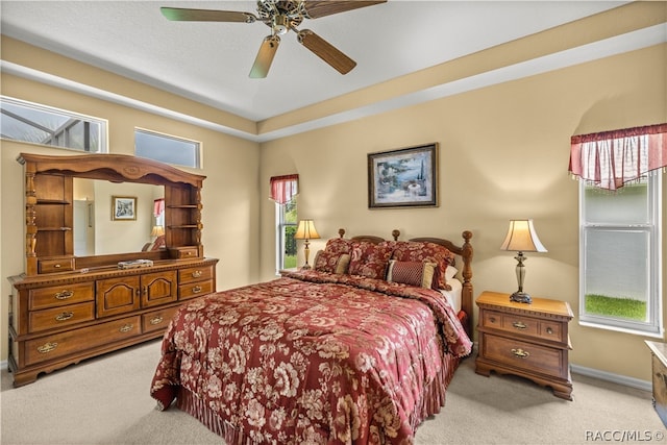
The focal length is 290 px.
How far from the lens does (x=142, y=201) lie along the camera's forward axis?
361cm

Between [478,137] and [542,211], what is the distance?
99cm

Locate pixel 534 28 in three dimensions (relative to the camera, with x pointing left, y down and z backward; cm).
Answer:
(-174, -168, -248)

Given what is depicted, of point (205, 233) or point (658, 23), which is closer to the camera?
point (658, 23)

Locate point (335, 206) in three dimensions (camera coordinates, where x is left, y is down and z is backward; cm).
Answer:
(-2, -23, -425)

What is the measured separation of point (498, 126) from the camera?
298 cm

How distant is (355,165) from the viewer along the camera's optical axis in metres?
4.04

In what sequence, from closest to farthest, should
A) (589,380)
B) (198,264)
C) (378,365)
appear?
(378,365), (589,380), (198,264)

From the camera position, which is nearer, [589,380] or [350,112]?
[589,380]

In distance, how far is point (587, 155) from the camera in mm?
2500

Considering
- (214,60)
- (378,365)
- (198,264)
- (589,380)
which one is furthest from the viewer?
(198,264)

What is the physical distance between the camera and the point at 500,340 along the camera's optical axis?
249 centimetres

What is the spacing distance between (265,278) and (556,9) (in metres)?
4.96

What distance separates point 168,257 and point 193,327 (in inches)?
86.7

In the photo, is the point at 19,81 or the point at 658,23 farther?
the point at 19,81

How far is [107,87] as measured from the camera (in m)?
3.10

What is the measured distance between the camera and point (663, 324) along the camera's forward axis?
2.30m

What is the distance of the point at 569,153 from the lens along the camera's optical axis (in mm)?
2629

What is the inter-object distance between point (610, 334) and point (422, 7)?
3.16 m

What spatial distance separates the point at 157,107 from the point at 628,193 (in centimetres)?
501

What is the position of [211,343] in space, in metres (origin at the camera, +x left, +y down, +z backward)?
(0.82, 0.81, -1.90)

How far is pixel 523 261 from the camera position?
2.81 m

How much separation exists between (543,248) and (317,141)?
3194 mm
